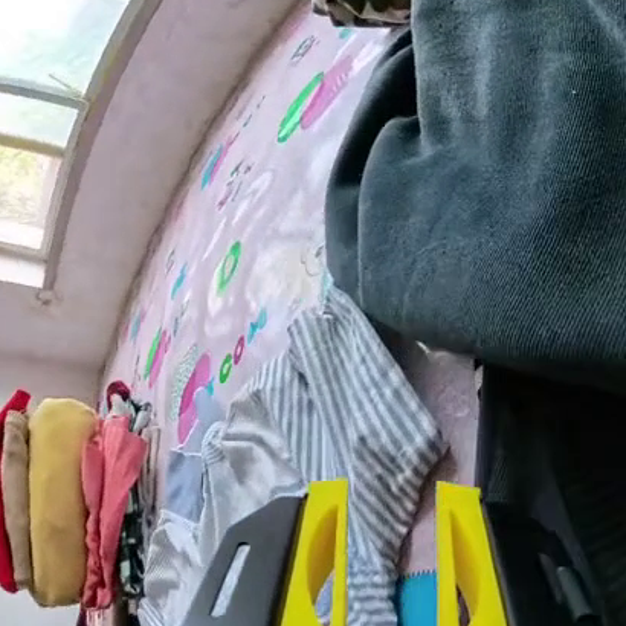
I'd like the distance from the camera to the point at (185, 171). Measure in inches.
68.1 in, roughly.
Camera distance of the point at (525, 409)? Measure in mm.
184 mm from the camera.
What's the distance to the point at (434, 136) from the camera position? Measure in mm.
290 mm, roughly.
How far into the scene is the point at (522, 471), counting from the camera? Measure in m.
Somewhere near 0.177 m.
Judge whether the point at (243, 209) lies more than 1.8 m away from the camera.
No
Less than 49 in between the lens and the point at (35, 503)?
Yes
